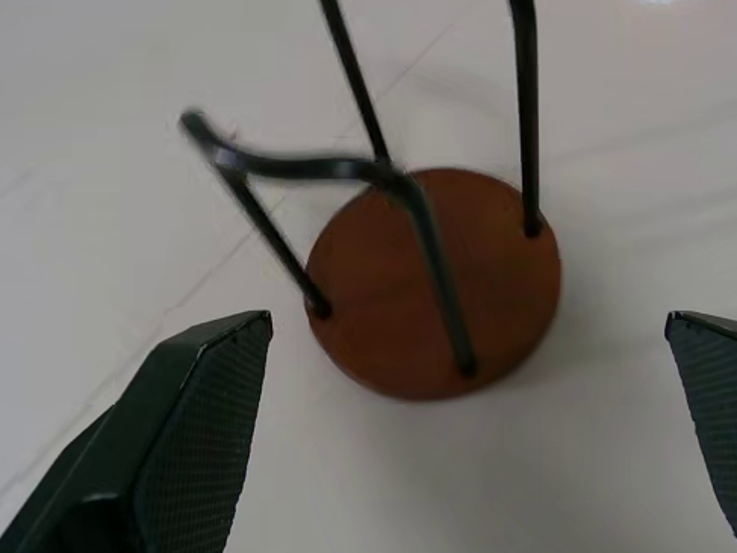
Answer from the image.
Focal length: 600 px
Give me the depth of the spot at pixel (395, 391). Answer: 8.9 inches
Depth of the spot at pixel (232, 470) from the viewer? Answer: 3.3 inches
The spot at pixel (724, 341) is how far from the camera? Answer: 3.3 inches
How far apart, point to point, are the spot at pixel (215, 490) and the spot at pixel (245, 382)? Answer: 0.7 inches
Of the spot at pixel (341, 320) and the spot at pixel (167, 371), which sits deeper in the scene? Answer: The spot at pixel (341, 320)
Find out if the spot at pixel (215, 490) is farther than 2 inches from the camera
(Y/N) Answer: Y
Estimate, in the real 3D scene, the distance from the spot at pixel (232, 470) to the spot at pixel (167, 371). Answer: 0.7 inches
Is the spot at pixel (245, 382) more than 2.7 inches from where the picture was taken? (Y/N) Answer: Y
